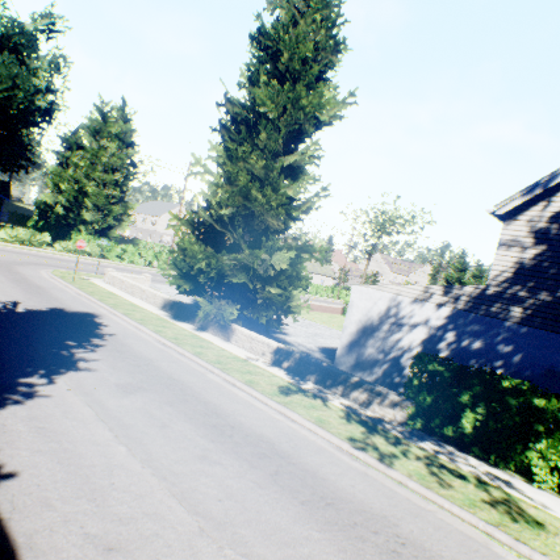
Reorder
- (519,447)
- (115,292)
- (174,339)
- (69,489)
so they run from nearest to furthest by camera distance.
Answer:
1. (69,489)
2. (519,447)
3. (174,339)
4. (115,292)

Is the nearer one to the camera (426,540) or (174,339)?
(426,540)

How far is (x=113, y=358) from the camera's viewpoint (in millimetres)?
11666

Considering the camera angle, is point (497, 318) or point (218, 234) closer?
point (497, 318)

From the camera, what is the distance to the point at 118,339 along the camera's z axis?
1371 cm

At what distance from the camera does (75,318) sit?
1512cm

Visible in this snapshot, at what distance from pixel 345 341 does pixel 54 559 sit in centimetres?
1385

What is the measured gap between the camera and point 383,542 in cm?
617

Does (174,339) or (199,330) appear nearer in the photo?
(174,339)

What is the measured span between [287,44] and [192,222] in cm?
800

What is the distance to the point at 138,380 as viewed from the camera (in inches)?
409

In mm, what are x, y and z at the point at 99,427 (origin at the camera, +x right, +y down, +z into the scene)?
(-3284, 2691, 7503)

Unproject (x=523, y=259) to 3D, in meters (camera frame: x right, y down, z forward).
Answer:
(7.56, -0.61, 13.25)

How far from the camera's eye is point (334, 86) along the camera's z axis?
17721 millimetres

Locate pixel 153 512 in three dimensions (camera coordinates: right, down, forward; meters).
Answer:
(-1.71, 3.13, 5.57)

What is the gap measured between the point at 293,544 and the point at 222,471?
6.16ft

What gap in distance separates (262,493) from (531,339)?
397 inches

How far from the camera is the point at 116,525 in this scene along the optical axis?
5.15m

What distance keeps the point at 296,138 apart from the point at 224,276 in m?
6.54

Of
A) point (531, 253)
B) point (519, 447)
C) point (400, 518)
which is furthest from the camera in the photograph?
point (531, 253)

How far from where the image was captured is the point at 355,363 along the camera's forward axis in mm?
16806

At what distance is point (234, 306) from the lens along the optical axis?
53.5ft

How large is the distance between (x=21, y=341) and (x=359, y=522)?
972 cm
